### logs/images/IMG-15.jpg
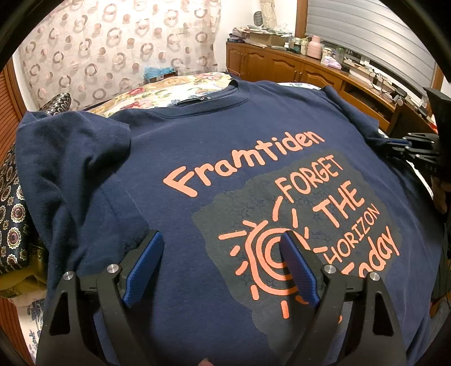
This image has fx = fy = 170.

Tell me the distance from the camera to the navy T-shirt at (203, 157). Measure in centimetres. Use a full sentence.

The camera is separated from the navy T-shirt at (203, 157) by 16.5 cm.

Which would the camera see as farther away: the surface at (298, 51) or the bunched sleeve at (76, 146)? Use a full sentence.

Between the surface at (298, 51) and the bunched sleeve at (76, 146), the one lying at greater depth is the surface at (298, 51).

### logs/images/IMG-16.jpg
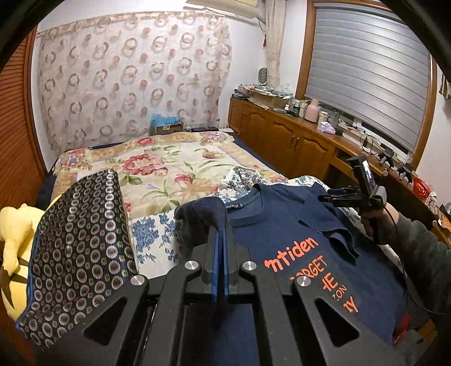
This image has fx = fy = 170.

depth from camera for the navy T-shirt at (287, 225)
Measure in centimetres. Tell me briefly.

The navy T-shirt at (287, 225) sits 33.1 cm from the camera.

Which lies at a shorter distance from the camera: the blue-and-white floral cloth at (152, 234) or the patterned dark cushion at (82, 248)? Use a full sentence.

Looking at the blue-and-white floral cloth at (152, 234) and the patterned dark cushion at (82, 248), the camera sits closer to the patterned dark cushion.

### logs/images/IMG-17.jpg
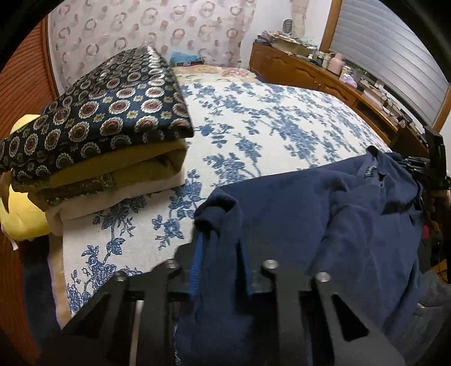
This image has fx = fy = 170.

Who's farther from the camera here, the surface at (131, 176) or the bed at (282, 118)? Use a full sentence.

From the camera's viewpoint, the farther of the surface at (131, 176) and the bed at (282, 118) is the bed at (282, 118).

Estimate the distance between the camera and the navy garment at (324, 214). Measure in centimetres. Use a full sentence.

In this image, the depth of the navy garment at (324, 214) is roughly 13.7 cm.

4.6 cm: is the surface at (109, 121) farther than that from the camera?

yes

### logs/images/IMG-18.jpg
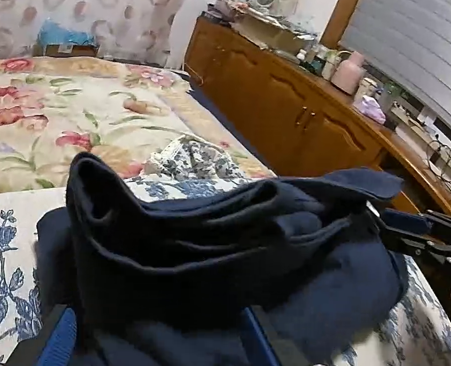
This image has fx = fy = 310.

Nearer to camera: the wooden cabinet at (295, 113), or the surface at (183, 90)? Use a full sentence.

Between the wooden cabinet at (295, 113) and the surface at (183, 90), the one that comes first in depth is the surface at (183, 90).

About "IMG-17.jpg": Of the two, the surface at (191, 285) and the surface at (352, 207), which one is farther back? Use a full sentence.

Depth comparison of the surface at (191, 285) and the surface at (352, 207): the farther is the surface at (352, 207).

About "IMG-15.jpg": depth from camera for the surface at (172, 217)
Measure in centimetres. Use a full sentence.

The distance between the lens and the surface at (172, 217) is 12.7 cm.

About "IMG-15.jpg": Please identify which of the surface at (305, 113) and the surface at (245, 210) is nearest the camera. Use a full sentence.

Of the surface at (305, 113) and the surface at (245, 210), the camera is closer to the surface at (245, 210).

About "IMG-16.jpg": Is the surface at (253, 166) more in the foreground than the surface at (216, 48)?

yes

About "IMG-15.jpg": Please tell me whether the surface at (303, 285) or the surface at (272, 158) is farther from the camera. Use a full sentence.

Of the pair the surface at (303, 285) and the surface at (272, 158), the one farther out is the surface at (272, 158).

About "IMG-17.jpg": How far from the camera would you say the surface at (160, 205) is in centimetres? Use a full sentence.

The surface at (160, 205) appears at a camera distance of 15.0 cm.

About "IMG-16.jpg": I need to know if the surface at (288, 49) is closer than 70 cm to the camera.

no

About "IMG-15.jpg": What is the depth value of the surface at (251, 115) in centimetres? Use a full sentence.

The estimated depth of the surface at (251, 115) from the camera is 21.4 cm.

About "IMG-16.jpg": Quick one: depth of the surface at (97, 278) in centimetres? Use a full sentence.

The camera sees the surface at (97, 278) at a depth of 13.3 cm.

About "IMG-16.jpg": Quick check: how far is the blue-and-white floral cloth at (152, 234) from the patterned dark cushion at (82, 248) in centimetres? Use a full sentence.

From the blue-and-white floral cloth at (152, 234) to the patterned dark cushion at (82, 248) it is 13.7 cm.

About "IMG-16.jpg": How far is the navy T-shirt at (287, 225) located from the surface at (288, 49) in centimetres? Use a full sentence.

The surface at (288, 49) lies at a distance from the navy T-shirt at (287, 225) of about 219.1 cm.

